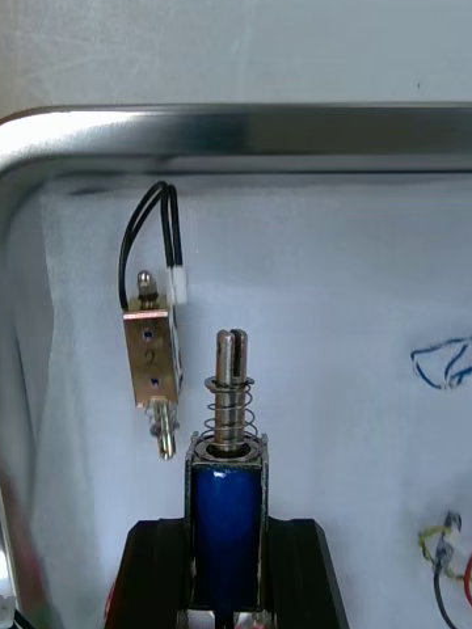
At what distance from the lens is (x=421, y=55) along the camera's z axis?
14.6 centimetres

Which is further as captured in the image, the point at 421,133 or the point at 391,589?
the point at 391,589

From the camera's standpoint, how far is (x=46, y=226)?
5.88 inches

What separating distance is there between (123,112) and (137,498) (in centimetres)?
12.9

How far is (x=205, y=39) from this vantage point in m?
0.14

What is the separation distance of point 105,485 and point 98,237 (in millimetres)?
87

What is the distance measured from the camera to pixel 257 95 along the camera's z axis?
0.478ft

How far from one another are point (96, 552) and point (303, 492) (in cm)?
7.8

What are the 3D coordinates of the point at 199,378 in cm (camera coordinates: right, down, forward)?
(-1.2, 2.1, 16.9)

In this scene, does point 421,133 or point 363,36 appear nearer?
point 421,133

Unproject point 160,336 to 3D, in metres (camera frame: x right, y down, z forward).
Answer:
(-0.022, 0.006, 0.147)

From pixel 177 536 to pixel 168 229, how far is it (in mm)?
87

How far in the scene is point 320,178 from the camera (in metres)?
0.15

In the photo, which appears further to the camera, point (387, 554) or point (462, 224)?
point (387, 554)

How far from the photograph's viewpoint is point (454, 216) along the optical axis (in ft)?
0.52

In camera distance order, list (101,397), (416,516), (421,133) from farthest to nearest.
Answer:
(416,516) > (101,397) > (421,133)

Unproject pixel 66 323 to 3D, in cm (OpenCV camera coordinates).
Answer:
(-5.3, 0.3, 16.0)

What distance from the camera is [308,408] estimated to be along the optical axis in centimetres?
17.6

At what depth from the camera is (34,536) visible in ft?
0.56

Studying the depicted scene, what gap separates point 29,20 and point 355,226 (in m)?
0.11

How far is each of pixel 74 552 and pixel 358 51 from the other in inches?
7.51

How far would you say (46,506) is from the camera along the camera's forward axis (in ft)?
0.58

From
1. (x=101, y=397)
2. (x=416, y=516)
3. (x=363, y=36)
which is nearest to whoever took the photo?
(x=363, y=36)
